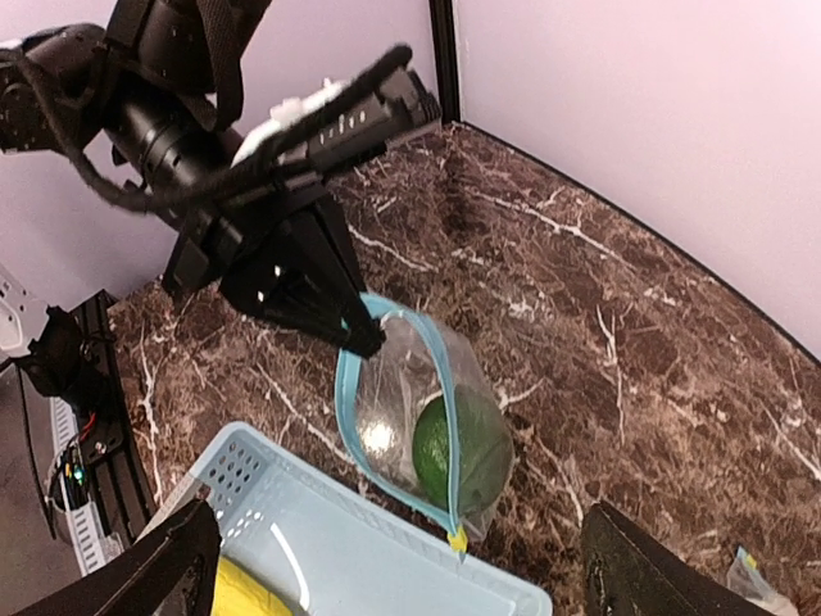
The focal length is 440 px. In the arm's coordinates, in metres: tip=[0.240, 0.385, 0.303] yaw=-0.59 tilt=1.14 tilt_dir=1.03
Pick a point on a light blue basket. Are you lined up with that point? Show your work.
Light blue basket: pixel (329, 551)
Where the gripper would land if it went straight down: (439, 591)
Gap right in the picture: about -0.097 m
Gap up in the picture: about 0.036 m
Picture right, in the arm's axes = (cos(yaw), sin(yaw)) = (cos(-0.59), sin(-0.59)) = (0.831, -0.556)
Picture up, in the arm's axes = (-sin(yaw), cos(yaw)) = (0.556, 0.831)
Move = gap right * picture right + gap up * picture up = -0.097 * (0.831, -0.556) + 0.036 * (0.556, 0.831) = (-0.061, 0.084) m
New position = tip + move = (0.240, 0.385) + (-0.061, 0.084) = (0.179, 0.469) m
Distance to move = sqrt((-0.061)^2 + 0.084^2) = 0.104 m
Lined up (within 0.02 m)? 0.104 >= 0.02, so no
